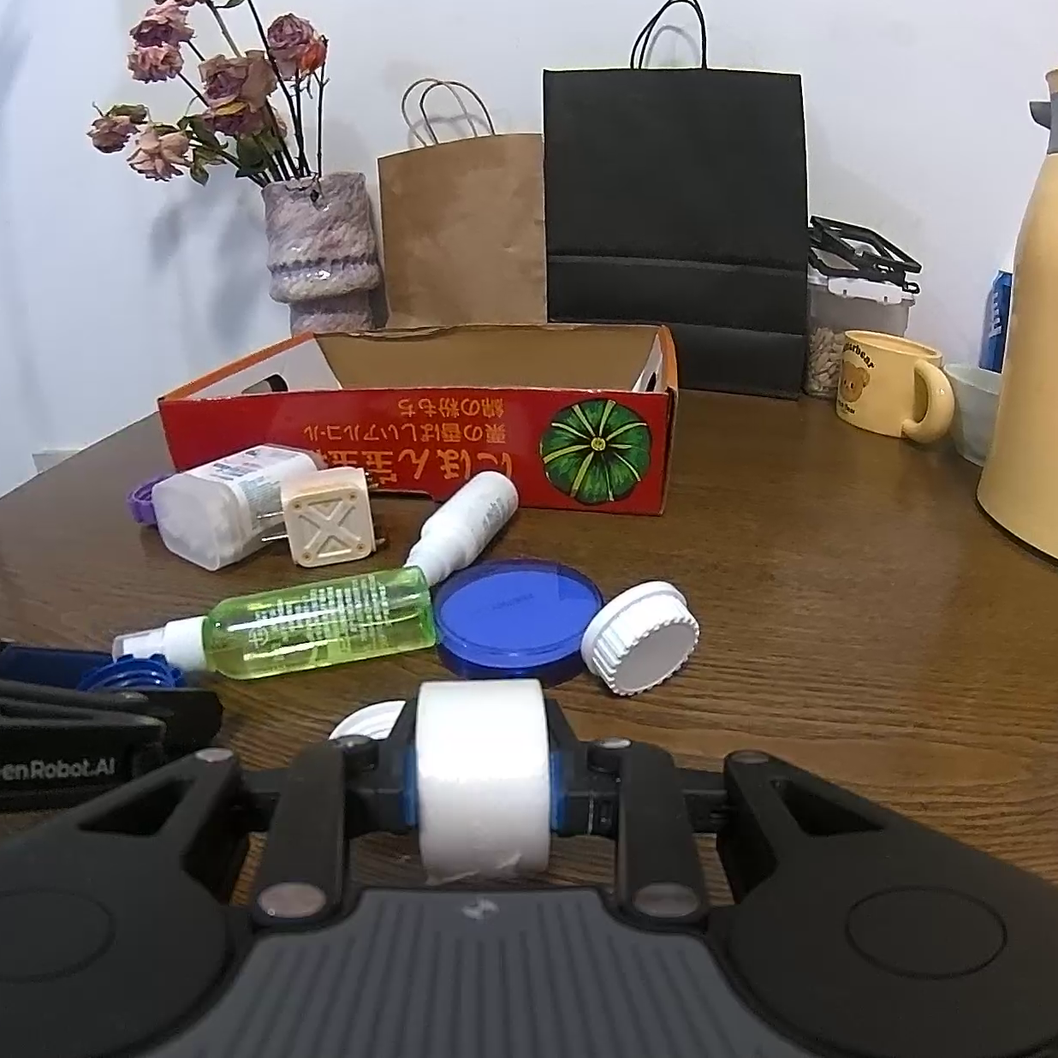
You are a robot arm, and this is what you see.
Does the yellow bear mug have to move left or right to be centred horizontally in the picture?
left
hey, quick one: if someone slid the blue cap near [511, 619] over to the white tape roll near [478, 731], would it be getting closer to the camera or farther from it?
closer
The yellow bear mug is where the white tape roll needs to go. Does it have to move closer to the camera or farther from the camera?
farther
Which way must the yellow bear mug move to reach the white tape roll, left or right?
left
To get to the blue cap near [511, 619], what vertical direction in the photo does the yellow bear mug need to move in?
down
From the camera's view, to reach the yellow bear mug, which way must the white tube cap near [644, 634] travel horizontally?
right
